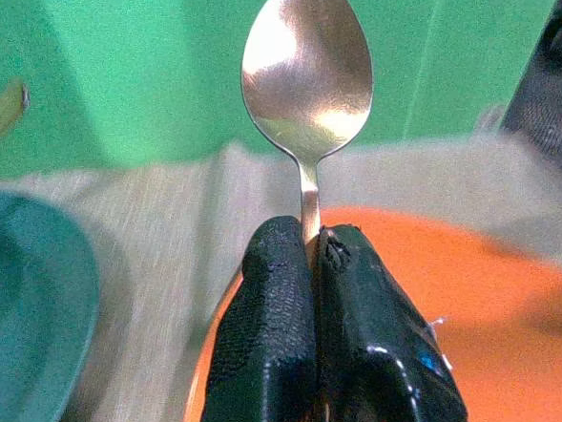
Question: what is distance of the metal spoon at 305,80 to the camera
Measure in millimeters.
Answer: About 120 millimetres

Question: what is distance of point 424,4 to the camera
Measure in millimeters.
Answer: About 245 millimetres

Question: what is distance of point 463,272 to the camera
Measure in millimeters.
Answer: About 222 millimetres

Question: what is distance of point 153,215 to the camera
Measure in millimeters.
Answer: About 269 millimetres

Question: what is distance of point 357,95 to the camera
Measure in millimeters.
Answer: About 122 millimetres

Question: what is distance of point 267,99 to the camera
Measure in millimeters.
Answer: About 120 millimetres

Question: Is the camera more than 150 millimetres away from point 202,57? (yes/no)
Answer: Yes

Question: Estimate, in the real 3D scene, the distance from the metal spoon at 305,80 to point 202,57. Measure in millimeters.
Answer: About 155 millimetres

